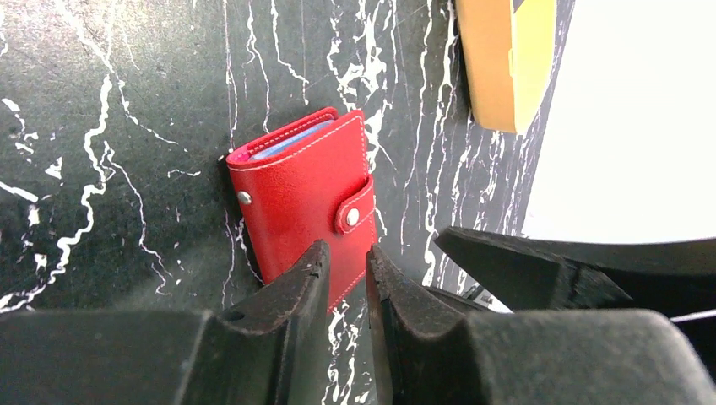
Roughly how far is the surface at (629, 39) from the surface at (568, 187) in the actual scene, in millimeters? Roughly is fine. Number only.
240
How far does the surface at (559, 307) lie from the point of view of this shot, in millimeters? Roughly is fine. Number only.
159
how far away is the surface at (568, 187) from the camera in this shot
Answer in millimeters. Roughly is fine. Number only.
633
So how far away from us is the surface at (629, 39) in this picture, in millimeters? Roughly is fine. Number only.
536
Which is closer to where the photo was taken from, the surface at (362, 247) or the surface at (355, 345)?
surface at (362, 247)
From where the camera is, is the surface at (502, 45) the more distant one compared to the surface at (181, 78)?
yes
